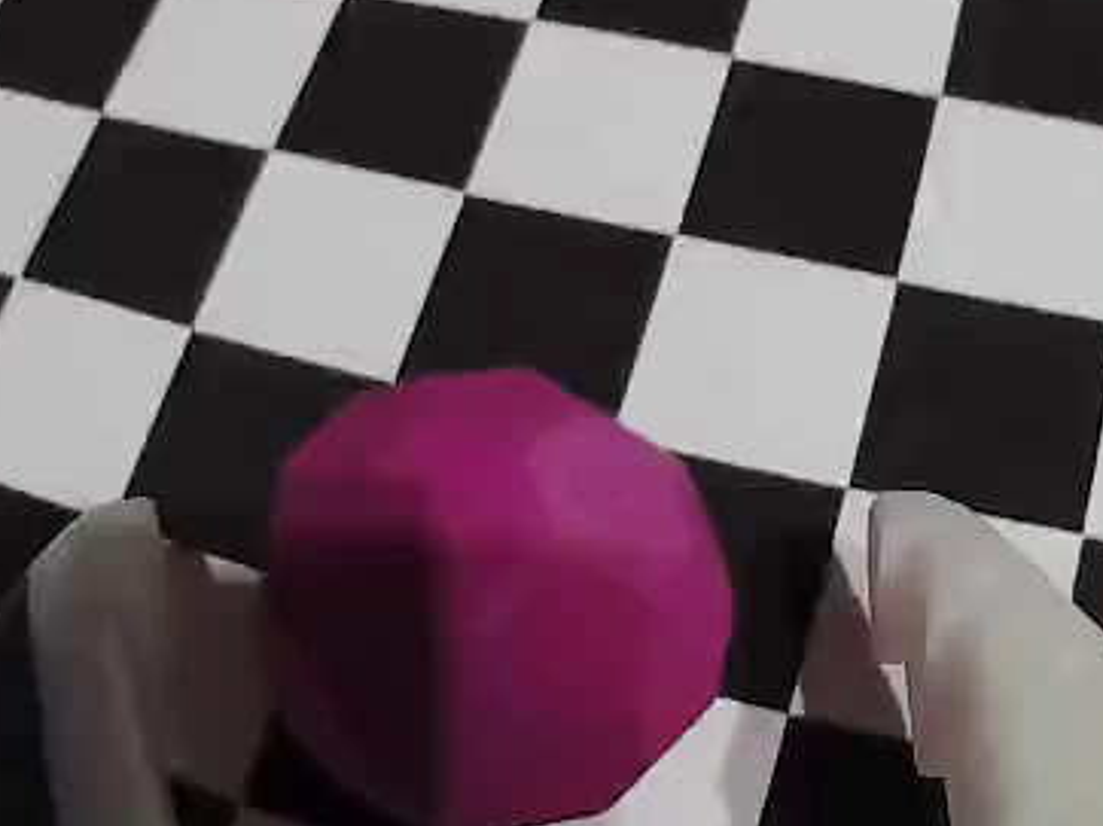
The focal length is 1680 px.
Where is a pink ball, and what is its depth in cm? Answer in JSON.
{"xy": [498, 589], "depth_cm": 10.2}
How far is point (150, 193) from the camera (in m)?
0.153
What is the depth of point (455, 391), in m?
0.112
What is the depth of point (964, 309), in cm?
14.5
